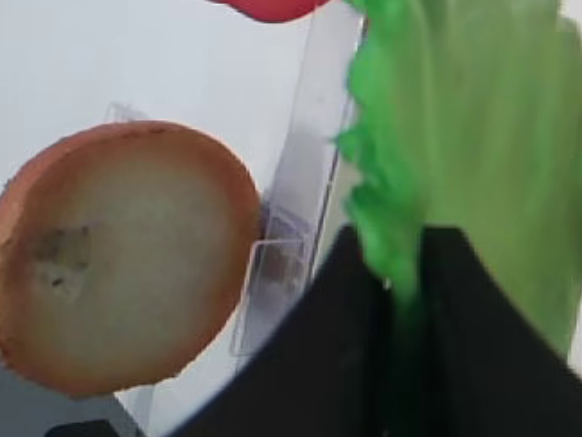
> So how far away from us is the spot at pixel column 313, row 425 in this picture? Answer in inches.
2.9 inches
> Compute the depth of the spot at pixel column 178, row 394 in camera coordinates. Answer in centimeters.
39.8 centimeters
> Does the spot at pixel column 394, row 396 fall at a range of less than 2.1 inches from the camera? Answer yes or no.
no
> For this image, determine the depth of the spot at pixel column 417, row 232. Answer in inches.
4.4 inches
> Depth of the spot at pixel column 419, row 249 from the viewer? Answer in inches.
4.3 inches
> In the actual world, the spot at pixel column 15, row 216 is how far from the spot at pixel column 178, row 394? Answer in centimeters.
14.5 centimeters
